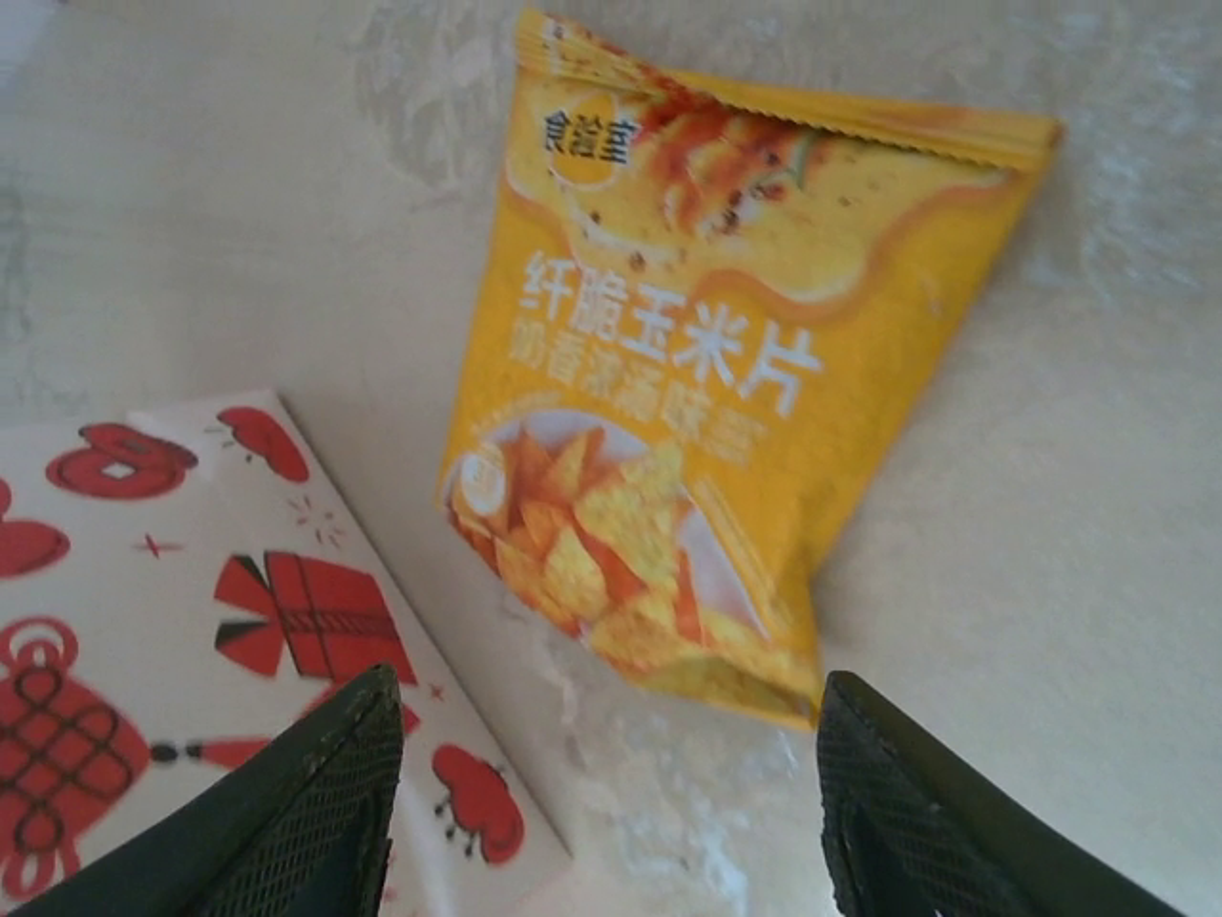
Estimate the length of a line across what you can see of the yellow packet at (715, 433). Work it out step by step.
True size ≈ 13.4 cm
Opposite edges: (662, 691), (788, 89)
Size in pixels = √((788 - 662)² + (691 - 89)²) = 615 px
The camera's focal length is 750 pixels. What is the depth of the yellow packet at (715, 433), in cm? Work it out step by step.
Depth = focal length · true size / size in pixels = 750 · 13.4 / 615 = 16.3 cm
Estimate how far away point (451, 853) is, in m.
0.204
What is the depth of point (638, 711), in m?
0.212
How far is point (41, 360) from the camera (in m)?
0.462
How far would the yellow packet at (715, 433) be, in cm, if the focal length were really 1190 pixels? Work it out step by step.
Depth = focal length · true size / size in pixels = 1190 · 13.4 / 615 = 25.9 cm
